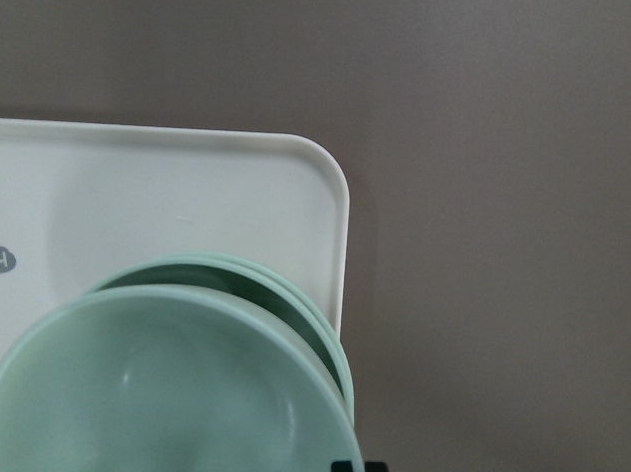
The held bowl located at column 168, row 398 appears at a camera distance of 20.5 cm.
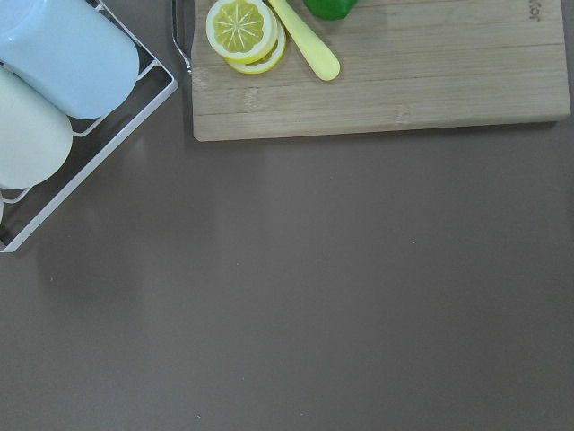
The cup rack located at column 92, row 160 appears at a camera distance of 38.7 cm.
